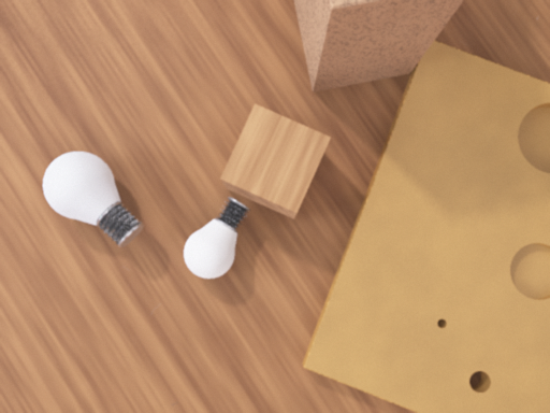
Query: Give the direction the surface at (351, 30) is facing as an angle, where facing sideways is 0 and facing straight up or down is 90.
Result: 0°.
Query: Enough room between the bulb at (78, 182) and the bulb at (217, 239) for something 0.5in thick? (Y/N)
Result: Y.
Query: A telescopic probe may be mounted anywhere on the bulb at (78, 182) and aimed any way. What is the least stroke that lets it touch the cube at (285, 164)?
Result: 1.8in.
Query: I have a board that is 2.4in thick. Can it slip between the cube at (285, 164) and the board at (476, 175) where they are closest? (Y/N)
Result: N.
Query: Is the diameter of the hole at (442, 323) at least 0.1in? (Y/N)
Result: Y.
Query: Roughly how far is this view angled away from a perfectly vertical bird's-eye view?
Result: 5°.
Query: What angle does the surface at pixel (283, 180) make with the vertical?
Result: 90°.
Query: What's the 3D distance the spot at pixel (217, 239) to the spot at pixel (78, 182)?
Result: 2.8in.
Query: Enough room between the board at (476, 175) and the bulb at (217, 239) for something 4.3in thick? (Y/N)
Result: N.
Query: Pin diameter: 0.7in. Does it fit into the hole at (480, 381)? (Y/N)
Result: N.
